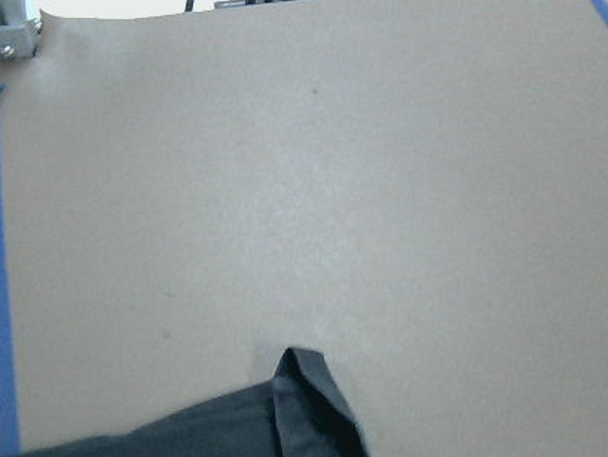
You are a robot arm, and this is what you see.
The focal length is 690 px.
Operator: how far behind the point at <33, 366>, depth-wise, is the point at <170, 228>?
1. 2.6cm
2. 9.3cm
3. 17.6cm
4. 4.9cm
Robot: 4
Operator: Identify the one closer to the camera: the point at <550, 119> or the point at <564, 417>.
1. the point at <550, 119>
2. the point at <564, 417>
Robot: 2
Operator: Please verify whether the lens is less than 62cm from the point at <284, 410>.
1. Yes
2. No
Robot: 1
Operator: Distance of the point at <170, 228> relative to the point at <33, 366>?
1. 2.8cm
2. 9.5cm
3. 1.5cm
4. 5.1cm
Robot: 2
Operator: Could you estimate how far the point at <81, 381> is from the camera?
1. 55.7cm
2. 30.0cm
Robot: 2
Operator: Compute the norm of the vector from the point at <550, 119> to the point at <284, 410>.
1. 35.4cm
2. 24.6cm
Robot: 2
